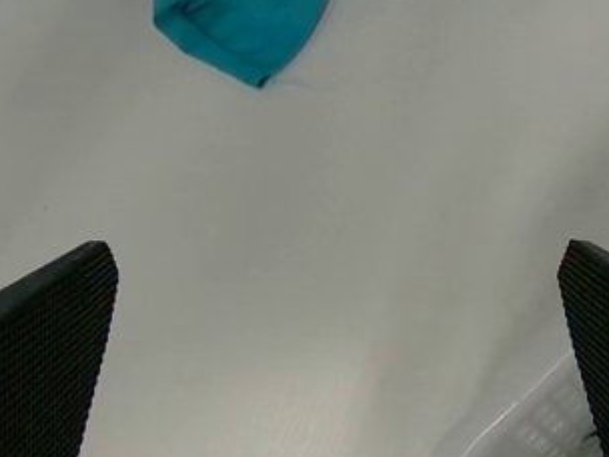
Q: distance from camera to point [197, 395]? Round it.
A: 0.44 m
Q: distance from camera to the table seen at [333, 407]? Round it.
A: 0.41 m
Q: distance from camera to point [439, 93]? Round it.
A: 0.43 m
